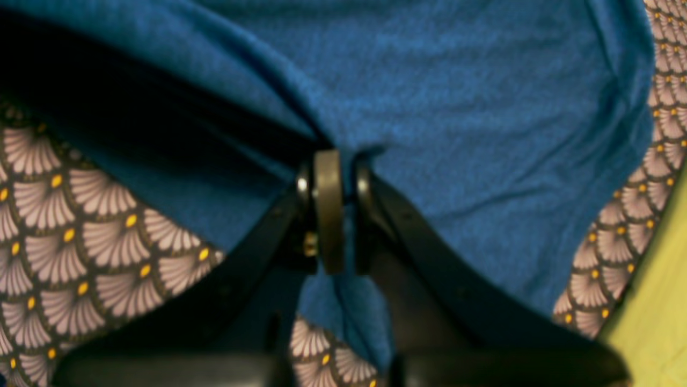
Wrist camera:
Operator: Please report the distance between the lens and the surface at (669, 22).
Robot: 9.0 inches
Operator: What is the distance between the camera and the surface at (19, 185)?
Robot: 5.3 inches
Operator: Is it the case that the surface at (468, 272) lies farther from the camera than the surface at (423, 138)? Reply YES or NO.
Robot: NO
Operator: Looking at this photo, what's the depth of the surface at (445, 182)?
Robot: 7.4 inches
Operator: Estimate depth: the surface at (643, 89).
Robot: 8.7 inches
